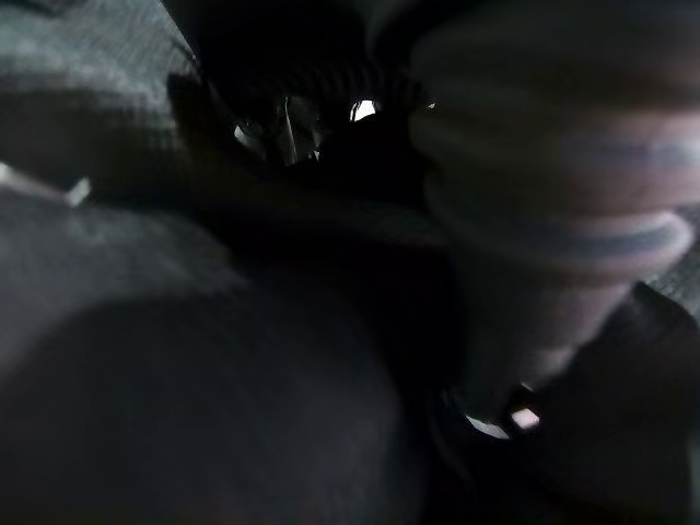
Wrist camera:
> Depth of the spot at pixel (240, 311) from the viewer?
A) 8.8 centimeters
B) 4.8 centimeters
A
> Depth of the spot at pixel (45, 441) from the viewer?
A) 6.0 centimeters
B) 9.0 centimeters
A
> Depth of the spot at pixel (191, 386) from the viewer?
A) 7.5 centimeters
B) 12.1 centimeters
A
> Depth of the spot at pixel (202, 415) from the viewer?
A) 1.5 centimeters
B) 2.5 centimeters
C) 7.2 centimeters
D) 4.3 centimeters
C
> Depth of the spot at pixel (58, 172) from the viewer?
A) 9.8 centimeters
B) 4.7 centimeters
A
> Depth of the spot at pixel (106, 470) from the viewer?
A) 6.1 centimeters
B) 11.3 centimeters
A
